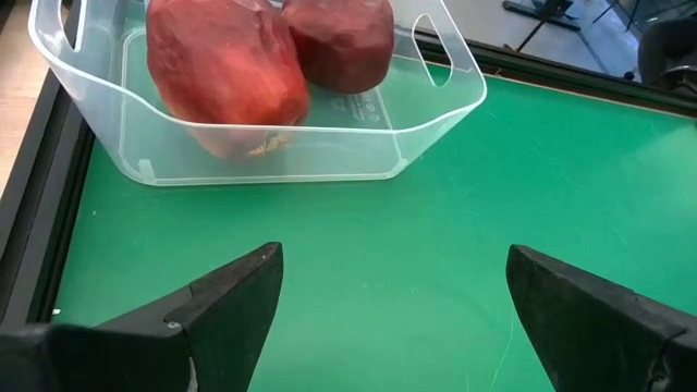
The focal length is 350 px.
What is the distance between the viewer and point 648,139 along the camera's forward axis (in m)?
0.417

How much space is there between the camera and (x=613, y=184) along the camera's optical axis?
34.4 cm

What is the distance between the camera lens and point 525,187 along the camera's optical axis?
11.54 inches

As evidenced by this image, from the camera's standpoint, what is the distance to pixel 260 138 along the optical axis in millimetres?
165

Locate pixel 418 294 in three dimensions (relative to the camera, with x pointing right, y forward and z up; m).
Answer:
(0.040, 0.211, -0.056)

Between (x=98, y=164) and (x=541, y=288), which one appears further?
(x=98, y=164)

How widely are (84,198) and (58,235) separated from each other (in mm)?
23

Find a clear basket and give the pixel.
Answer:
(284, 154)

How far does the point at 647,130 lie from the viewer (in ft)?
1.410

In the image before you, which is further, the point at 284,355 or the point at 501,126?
the point at 501,126

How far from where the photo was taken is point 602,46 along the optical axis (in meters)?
3.184

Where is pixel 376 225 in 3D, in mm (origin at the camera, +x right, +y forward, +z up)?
(15, 224, -16)

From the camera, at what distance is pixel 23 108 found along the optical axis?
183mm

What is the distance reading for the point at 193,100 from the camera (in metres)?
0.162

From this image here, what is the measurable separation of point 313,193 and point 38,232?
0.431 feet

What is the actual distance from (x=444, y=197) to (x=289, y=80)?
142 mm

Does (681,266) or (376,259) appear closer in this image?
(376,259)

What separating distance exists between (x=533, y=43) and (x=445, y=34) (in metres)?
3.136
